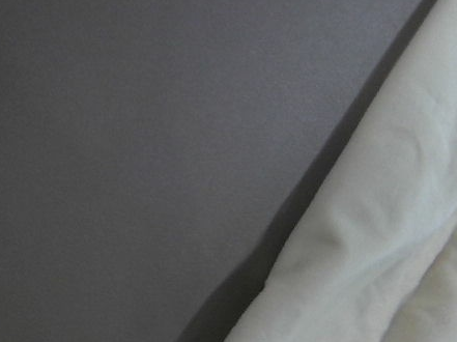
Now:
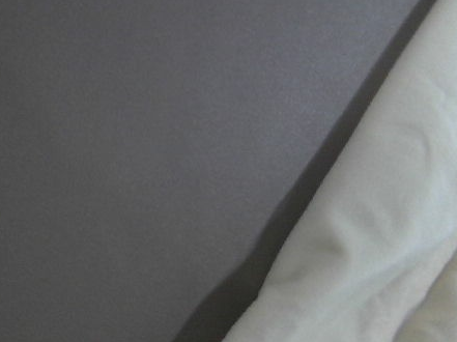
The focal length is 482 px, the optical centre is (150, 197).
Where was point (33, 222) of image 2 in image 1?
[65, 222]
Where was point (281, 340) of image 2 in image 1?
[285, 327]
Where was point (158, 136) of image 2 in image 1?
[174, 144]
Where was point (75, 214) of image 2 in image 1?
[101, 215]
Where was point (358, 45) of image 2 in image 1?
[355, 56]
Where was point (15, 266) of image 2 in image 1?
[49, 262]
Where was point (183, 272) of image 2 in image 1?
[197, 265]
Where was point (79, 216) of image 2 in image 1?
[104, 216]
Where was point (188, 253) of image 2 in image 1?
[201, 249]
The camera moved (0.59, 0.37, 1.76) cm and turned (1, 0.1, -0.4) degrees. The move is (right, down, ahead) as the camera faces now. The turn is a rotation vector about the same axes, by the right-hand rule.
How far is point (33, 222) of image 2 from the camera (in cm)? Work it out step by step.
Same point in image 1: (65, 222)
Lens distortion: small
With the camera's turn undone = (65, 222) rotated by (-1, -0.1, 0.4) degrees = (64, 230)
Disparity in x = 64 - 33 = 31 px
Pixels from centre = 64 - 150 = -86 px
Depth = (focal length * move right - pixels from centre * move ahead) / disparity = (482 * 0.59 - (-86) * 1.76) / 31 = (284.38 - (-151.36)) / 31 = 435.74 / 31 = 14.1 cm
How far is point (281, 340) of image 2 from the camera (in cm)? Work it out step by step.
Same point in image 1: (285, 327)
Lens distortion: small
With the camera's turn undone = (285, 327) rotated by (-1, -0.1, 0.4) degrees = (284, 337)
Disparity in x = 284 - 281 = 3 px, too small to triangulate
Depth ≈ 18.0 cm
